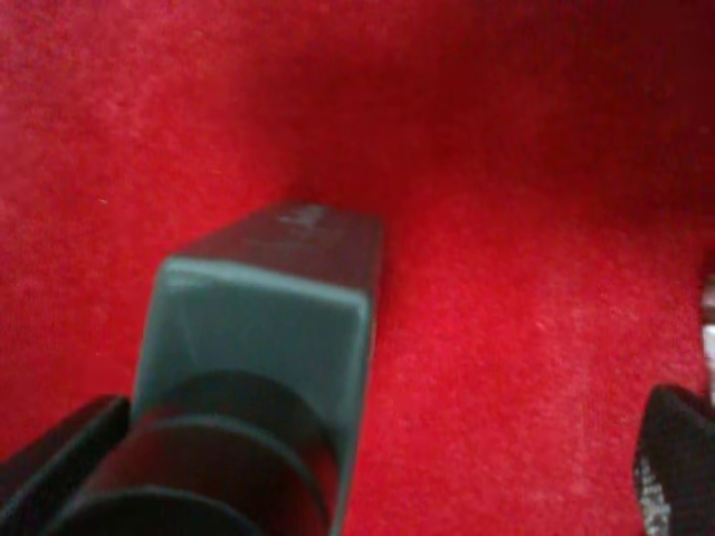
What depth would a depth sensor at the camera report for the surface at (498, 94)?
about 18.7 cm
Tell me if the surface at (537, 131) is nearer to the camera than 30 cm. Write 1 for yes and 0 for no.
1
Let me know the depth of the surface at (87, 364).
about 22.8 cm
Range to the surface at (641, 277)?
about 18.6 cm
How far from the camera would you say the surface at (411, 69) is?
about 19.2 cm
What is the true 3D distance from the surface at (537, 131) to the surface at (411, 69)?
about 3.9 cm
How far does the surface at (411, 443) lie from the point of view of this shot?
about 20.8 cm
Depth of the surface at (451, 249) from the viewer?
about 19.6 cm
